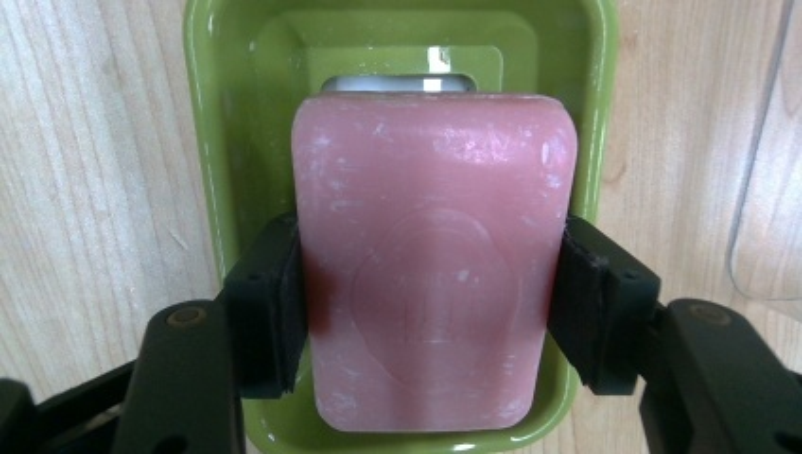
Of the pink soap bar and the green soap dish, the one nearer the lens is the pink soap bar.
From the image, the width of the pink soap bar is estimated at 0.045 metres.
